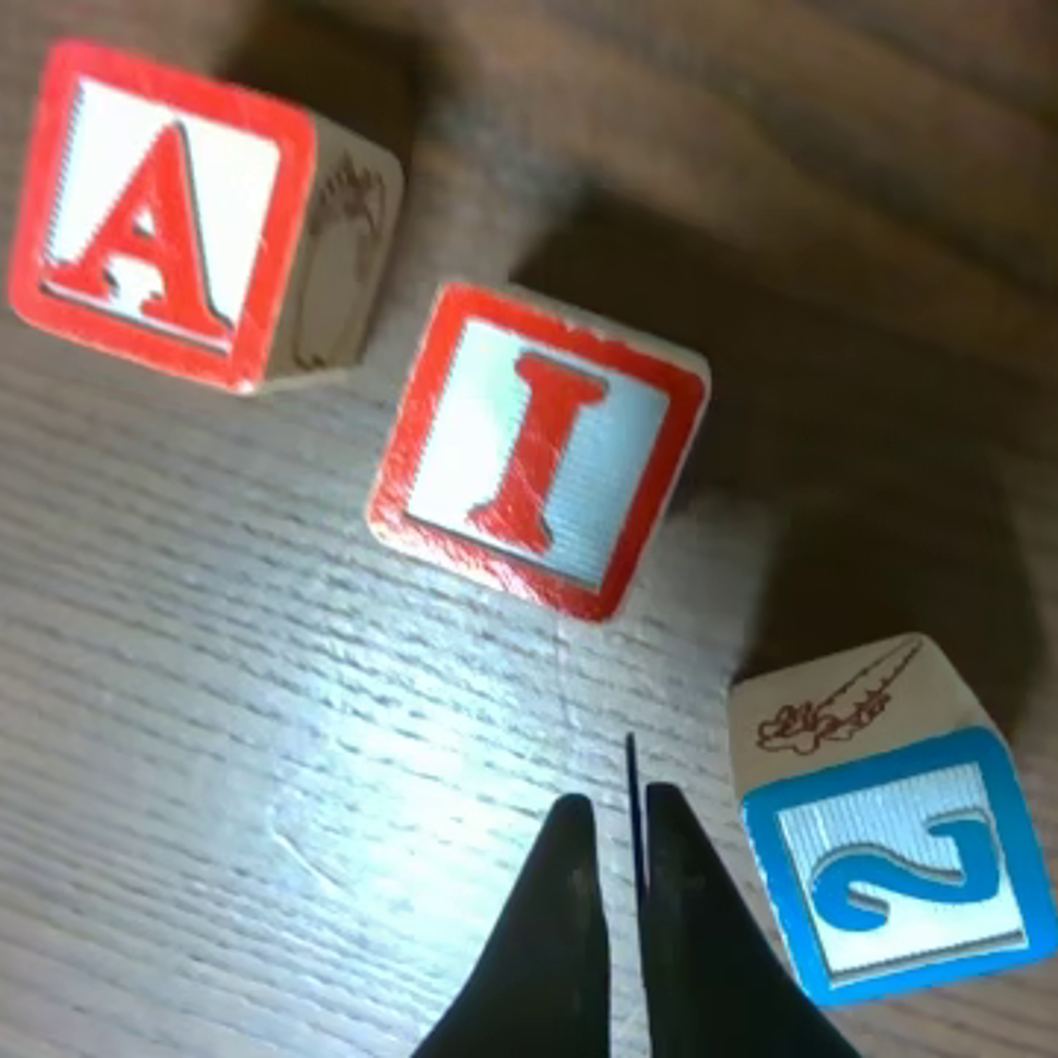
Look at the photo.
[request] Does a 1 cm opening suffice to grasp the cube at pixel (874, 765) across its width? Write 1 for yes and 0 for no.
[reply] 0
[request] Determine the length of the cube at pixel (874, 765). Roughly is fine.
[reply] 4 cm
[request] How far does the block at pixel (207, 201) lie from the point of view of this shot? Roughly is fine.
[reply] 10 cm
